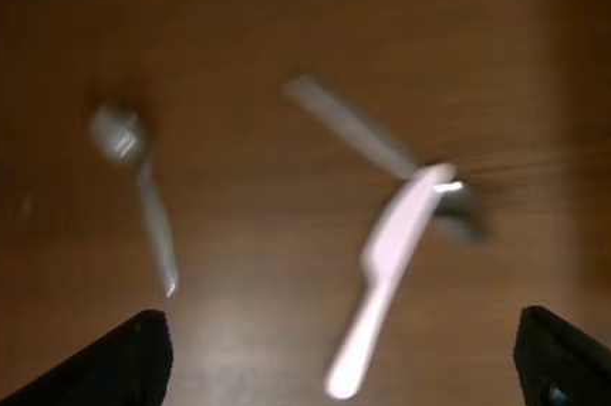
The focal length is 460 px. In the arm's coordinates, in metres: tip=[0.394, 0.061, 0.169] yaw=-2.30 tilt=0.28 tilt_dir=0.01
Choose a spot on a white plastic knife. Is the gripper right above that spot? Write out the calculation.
White plastic knife: at (397, 232)
Where the gripper would land: (405, 153)
Error right in the image ≈ -0.003 m
Error up in the image ≈ -0.049 m
Image right, in the arm's axes = (cos(yaw), sin(yaw)) = (cos(-2.30), sin(-2.30)) = (-0.666, -0.746)
Image up, in the arm's axes = (-sin(yaw), cos(yaw)) = (0.746, -0.666)
Move = error right × image right + error up × image up = -0.003 × (-0.666, -0.746) + (-0.049) × (0.746, -0.666) = (-0.035, 0.035) m
Goal = tip + move = (0.394, 0.061) + (-0.035, 0.035) = (0.359, 0.096) m
Distance to move = √((-0.035)² + 0.035²) = 0.049 m
Lined up (within 0.02 m)? 0.049 ≥ 0.02, so no
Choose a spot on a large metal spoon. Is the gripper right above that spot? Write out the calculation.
Large metal spoon: at (363, 132)
Where the gripper would land: (405, 153)
Error right in the image ≈ -0.024 m
Error up in the image ≈ 0.011 m
Image right, in the arm's axes = (cos(yaw), sin(yaw)) = (cos(-2.30), sin(-2.30)) = (-0.666, -0.746)
Image up, in the arm's axes = (-sin(yaw), cos(yaw)) = (0.746, -0.666)
Move = error right × image right + error up × image up = -0.024 × (-0.666, -0.746) + 0.011 × (0.746, -0.666) = (0.024, 0.011) m
Goal = tip + move = (0.394, 0.061) + (0.024, 0.011) = (0.418, 0.072) m
Distance to move = √(0.024² + 0.011²) = 0.026 m
Lined up (within 0.02 m)? 0.026 ≥ 0.02, so no
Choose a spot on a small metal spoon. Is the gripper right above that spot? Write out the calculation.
Small metal spoon: at (115, 125)
Where the gripper would land: (405, 153)
Error right in the image ≈ -0.176 m
Error up in the image ≈ 0.011 m
Image right, in the arm's axes = (cos(yaw), sin(yaw)) = (cos(-2.30), sin(-2.30)) = (-0.666, -0.746)
Image up, in the arm's axes = (-sin(yaw), cos(yaw)) = (0.746, -0.666)
Move = error right × image right + error up × image up = -0.176 × (-0.666, -0.746) + 0.011 × (0.746, -0.666) = (0.125, 0.124) m
Goal = tip + move = (0.394, 0.061) + (0.125, 0.124) = (0.519, 0.185) m
Distance to move = √(0.125² + 0.124²) = 0.176 m
Lined up (within 0.02 m)? 0.176 ≥ 0.02, so no
